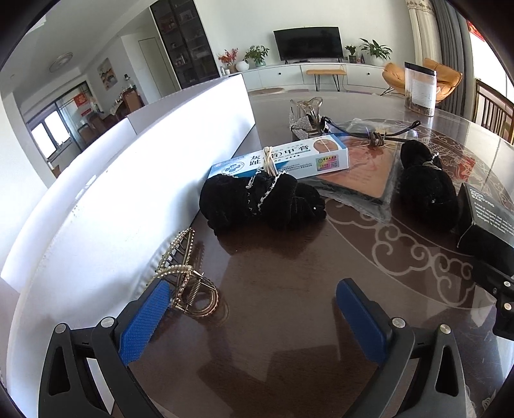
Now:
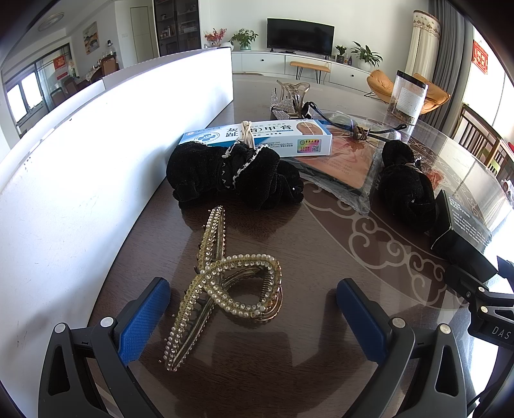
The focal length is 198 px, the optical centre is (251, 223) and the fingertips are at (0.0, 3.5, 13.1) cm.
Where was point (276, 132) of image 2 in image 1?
[294, 155]
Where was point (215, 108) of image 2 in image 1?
[238, 136]
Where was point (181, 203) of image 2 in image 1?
[216, 231]
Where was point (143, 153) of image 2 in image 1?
[177, 189]
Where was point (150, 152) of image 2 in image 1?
[183, 187]
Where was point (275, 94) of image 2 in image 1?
[292, 113]
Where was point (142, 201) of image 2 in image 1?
[182, 230]
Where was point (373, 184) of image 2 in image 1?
[395, 189]
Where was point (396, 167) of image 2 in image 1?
[414, 168]
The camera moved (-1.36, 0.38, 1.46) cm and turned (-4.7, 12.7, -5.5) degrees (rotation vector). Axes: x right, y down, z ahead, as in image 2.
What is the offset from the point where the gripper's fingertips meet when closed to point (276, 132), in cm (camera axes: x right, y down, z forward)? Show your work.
Match in image 1: (294, 155)
Lens distortion: too large to triangulate
Depth by eye ~ 16.2 cm
Right of the camera ~ 2.2 cm
Down from the camera ~ -8.1 cm
From the fingertips = (right, down, depth) - fingertips = (2.2, -8.1, 16.2) - (0.0, 3.5, 13.1) = (2.2, -11.6, 3.1) cm
Between the fingers? no
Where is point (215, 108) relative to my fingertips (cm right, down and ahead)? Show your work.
Match in image 1: (238, 136)
Lens distortion: too large to triangulate
Depth by eye ~ 24.6 cm
Right of the camera ~ -5.2 cm
Down from the camera ~ -16.4 cm
From the fingertips = (right, down, depth) - fingertips = (-5.2, -16.4, 24.6) - (0.0, 3.5, 13.1) = (-5.2, -19.9, 11.5) cm
Between the fingers? no
